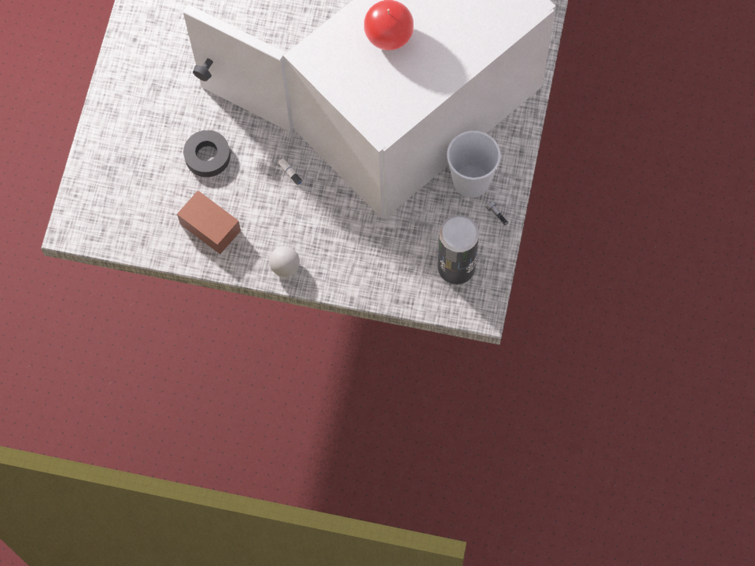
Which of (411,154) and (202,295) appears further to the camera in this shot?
(202,295)

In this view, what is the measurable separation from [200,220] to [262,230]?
9.2 cm

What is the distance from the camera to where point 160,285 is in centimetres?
317.1

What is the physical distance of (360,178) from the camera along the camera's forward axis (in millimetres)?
2431

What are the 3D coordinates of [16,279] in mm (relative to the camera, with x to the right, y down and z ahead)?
(-658, -6, 3179)

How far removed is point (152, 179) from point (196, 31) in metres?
0.25

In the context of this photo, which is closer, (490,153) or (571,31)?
(490,153)

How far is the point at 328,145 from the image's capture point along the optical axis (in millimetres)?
2449

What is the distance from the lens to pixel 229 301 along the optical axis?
3.16 metres

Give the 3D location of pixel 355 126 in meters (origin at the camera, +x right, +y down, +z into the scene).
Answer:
(-0.029, -0.205, 2.284)

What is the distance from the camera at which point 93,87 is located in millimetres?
2564

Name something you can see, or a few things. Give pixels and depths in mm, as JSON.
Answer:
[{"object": "bolt", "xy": [496, 212], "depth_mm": 2473}]

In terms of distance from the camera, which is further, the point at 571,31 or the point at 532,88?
the point at 571,31

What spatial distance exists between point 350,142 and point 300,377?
2.767 ft

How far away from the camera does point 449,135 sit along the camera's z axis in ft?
7.93

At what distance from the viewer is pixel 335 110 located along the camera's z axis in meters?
2.30

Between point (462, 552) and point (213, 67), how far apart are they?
83.0 cm

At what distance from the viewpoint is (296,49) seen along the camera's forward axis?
2.33 metres
